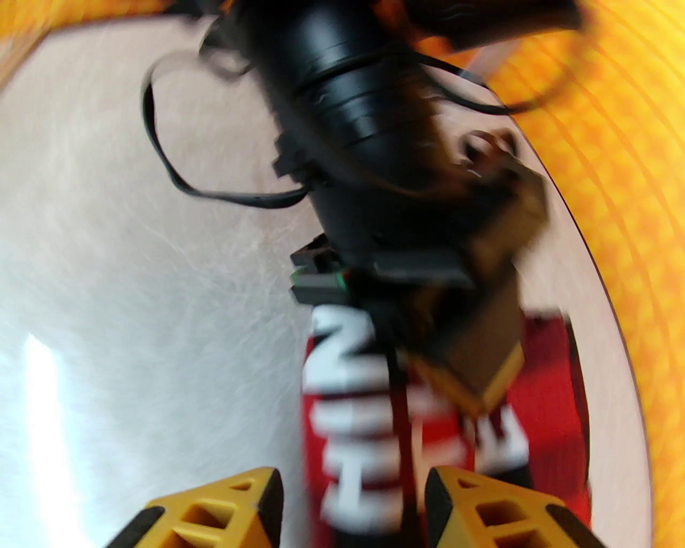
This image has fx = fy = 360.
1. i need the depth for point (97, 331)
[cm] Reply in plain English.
15.0 cm from the camera.
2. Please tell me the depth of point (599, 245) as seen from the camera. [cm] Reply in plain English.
That's 37.9 cm.
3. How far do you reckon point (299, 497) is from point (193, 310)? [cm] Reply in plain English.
About 11.1 cm.
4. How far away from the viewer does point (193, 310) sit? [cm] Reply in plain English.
Depth: 17.9 cm.
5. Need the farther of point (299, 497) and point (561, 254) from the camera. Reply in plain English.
Point (561, 254), it's more distant.
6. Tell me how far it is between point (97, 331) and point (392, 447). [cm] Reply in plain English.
15.1 cm or so.
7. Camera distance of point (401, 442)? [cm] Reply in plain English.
It's roughly 12.5 cm from the lens.
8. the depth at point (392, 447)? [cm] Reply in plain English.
That's 12.2 cm.
